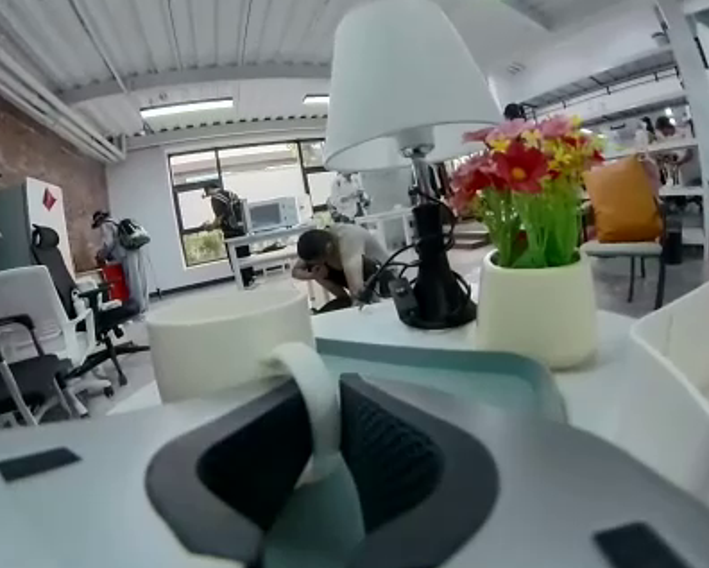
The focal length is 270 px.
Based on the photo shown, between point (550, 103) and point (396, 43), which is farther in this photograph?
point (550, 103)

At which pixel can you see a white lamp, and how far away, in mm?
(409,88), 195 mm

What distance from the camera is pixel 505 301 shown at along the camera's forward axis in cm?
20.2

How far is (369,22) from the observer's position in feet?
0.647

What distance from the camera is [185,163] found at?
3947 millimetres

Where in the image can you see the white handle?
(312,402)

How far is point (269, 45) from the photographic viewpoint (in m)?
2.220

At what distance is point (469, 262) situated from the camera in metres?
3.441

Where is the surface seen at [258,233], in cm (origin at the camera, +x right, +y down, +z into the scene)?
(-75.8, -38.8, 201.9)

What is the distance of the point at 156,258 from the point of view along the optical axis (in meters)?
4.082

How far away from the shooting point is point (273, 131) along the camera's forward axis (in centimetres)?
436.6

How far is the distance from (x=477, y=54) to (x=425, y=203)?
176.07 inches

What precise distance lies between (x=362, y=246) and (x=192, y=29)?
8.775 feet

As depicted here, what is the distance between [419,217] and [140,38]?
3.243 metres

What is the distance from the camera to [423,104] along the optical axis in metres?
0.194

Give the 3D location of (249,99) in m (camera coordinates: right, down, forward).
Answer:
(-1.570, -2.792, 3.311)

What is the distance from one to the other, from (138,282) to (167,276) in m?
1.508

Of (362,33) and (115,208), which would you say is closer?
(362,33)

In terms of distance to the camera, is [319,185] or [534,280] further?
[319,185]
